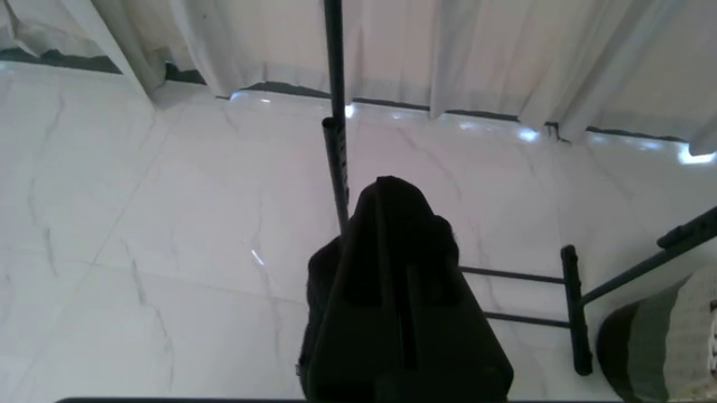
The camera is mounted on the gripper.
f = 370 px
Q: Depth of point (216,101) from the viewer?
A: ~1.62 m
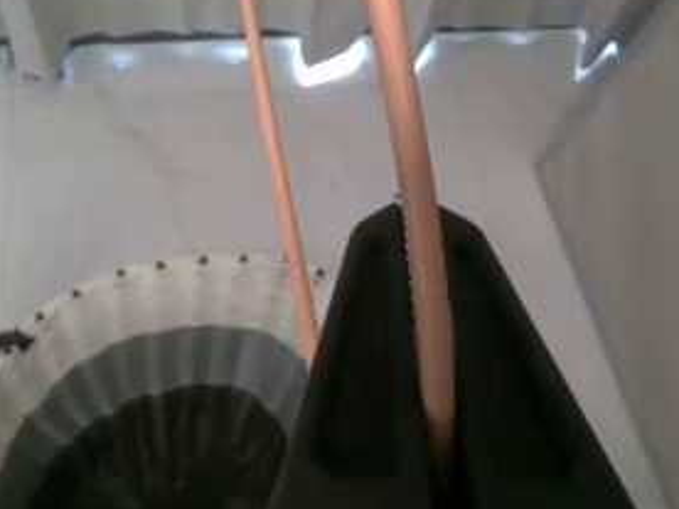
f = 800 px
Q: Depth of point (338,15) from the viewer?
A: ~1.42 m
